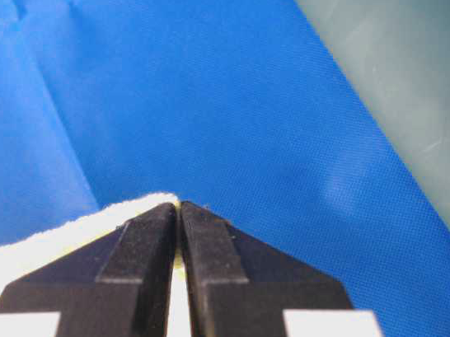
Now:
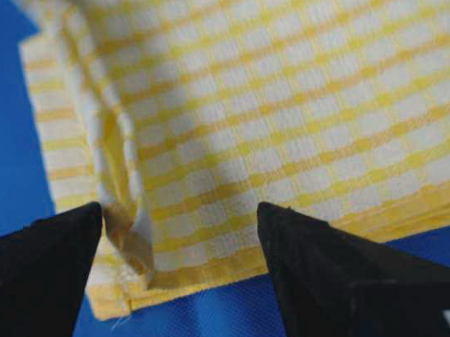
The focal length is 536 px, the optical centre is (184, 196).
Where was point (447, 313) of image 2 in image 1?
on the gripper
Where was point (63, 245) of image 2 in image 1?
on the gripper
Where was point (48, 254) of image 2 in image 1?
on the gripper
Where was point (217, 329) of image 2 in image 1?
out of view
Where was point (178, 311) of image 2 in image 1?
out of view
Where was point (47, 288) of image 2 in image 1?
on the gripper
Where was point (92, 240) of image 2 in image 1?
on the gripper
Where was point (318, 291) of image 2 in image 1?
on the gripper
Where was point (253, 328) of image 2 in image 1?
out of view
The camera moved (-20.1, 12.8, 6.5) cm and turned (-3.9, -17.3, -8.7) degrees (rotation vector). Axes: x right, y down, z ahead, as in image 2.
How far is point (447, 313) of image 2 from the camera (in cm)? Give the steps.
Same point in image 1: it moves with the camera, so can't triangulate
Estimated depth: about 7.8 cm
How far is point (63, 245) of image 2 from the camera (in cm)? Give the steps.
Same point in image 1: it moves with the camera, so can't triangulate
Estimated depth: about 12.0 cm
